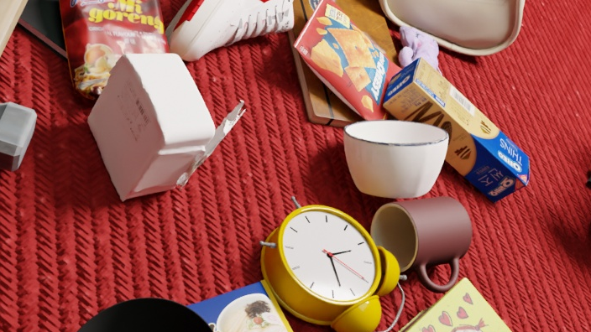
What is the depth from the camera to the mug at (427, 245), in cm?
81.3
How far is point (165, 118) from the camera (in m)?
0.651
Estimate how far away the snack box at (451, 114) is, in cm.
95.0
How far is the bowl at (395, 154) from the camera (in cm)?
84.1
